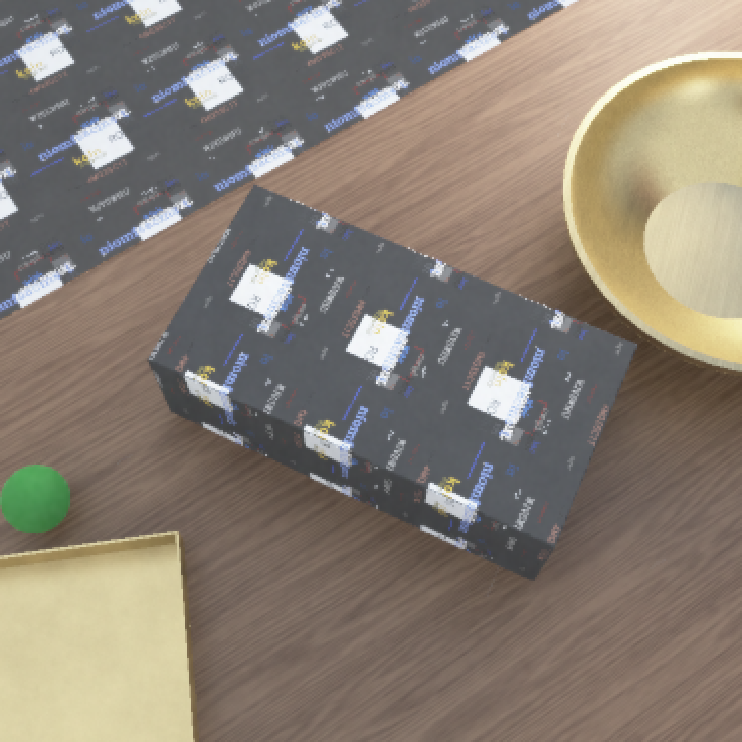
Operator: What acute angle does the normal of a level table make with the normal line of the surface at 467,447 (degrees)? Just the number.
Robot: 0
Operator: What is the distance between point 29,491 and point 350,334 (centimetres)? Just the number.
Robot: 20.5
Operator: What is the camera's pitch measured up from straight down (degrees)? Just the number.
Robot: 22
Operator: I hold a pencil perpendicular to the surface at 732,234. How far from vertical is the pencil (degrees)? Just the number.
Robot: 0
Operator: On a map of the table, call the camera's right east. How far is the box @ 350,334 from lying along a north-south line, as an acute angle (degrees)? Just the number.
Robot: 65
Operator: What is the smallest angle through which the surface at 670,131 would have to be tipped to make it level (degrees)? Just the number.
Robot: 38
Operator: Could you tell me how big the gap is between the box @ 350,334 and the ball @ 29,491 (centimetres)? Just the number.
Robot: 7.5
